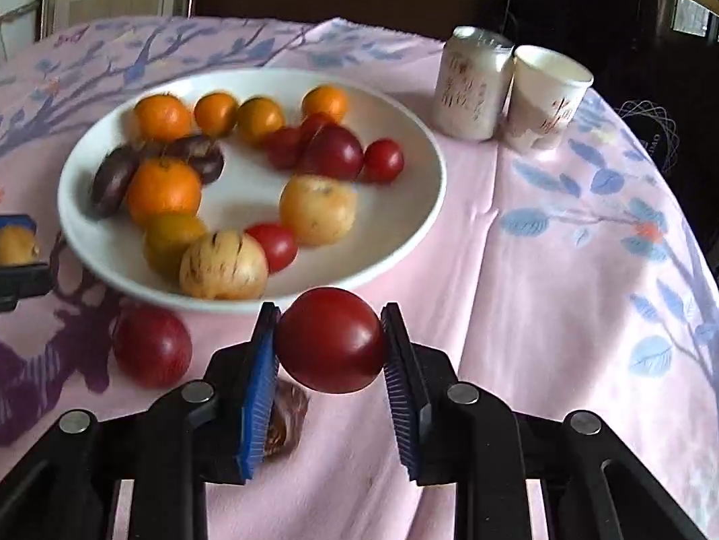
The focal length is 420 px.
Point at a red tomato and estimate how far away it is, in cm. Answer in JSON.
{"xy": [331, 340], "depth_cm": 10.5}
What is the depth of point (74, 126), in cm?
33.3
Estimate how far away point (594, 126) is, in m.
0.378
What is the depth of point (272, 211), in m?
0.262
